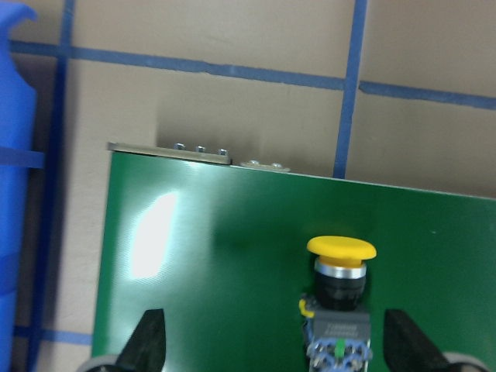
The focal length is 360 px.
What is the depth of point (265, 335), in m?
0.235
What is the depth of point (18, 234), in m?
0.297
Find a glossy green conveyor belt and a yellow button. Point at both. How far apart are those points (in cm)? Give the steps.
Glossy green conveyor belt: at (205, 239), depth ~ 23.5 cm
Yellow button: at (338, 251), depth ~ 22.7 cm
Offset across the image ~ 8.5 cm
Depth offset = 23.5 - 22.7 = 0.8 cm
Straight-line distance = sqrt(offset across the image**2 + depth offset**2) = sqrt(8.5**2 + 0.8**2) = 8.5 cm
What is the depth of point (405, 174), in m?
0.298
